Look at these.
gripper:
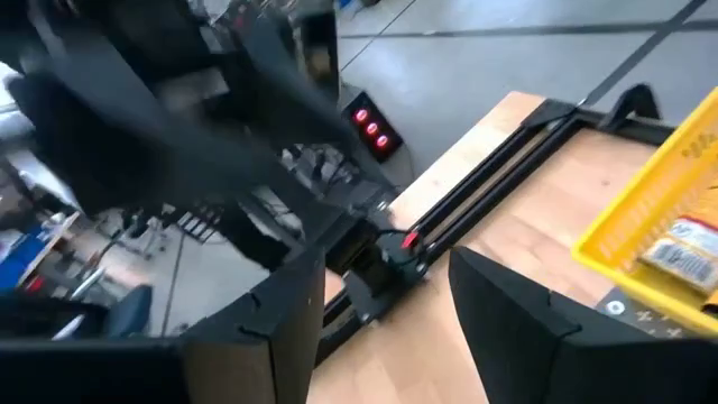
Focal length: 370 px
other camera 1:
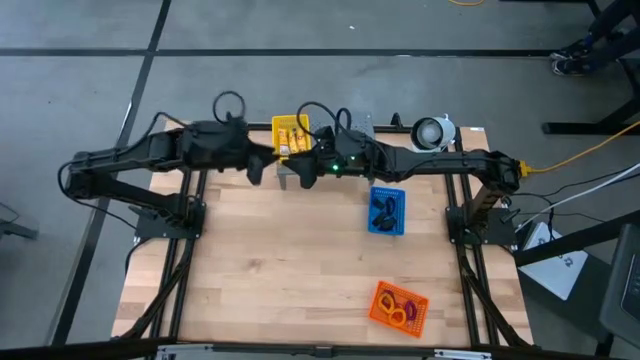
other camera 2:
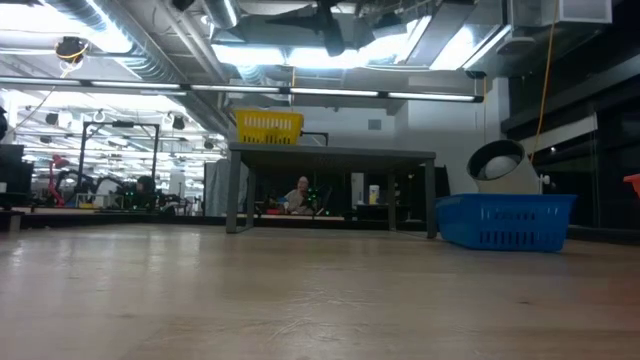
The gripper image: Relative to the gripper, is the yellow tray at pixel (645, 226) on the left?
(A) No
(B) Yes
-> A
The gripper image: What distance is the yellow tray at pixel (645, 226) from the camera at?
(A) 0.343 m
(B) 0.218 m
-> B
